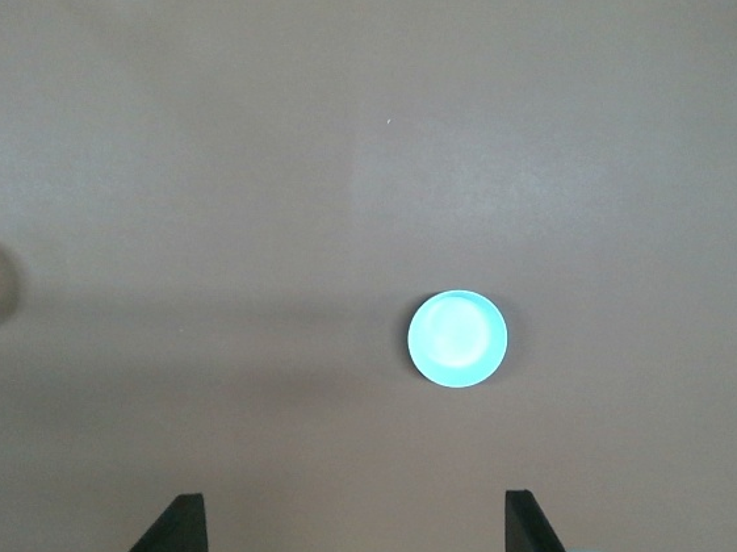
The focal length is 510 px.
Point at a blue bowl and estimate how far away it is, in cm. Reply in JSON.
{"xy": [457, 338], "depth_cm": 65.1}
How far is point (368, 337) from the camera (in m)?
0.663
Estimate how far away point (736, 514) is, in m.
0.688
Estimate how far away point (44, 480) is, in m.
0.703
